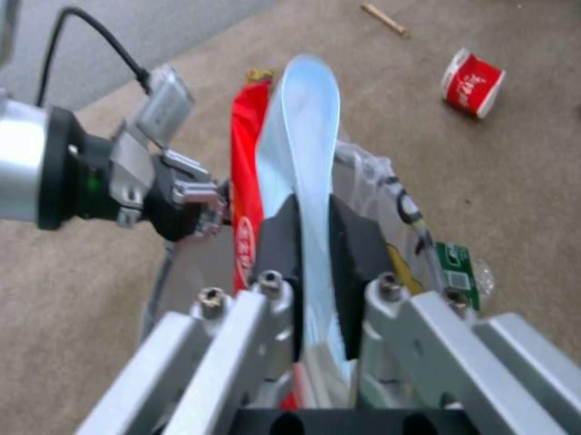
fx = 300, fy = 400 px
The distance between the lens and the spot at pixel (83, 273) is 66 cm.
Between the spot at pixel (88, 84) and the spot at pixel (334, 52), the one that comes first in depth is the spot at pixel (334, 52).
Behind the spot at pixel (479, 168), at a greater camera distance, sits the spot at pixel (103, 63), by 60 cm.
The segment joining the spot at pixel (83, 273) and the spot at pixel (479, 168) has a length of 88 cm.
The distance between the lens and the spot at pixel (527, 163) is 58 cm.
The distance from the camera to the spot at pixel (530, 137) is 62 cm.
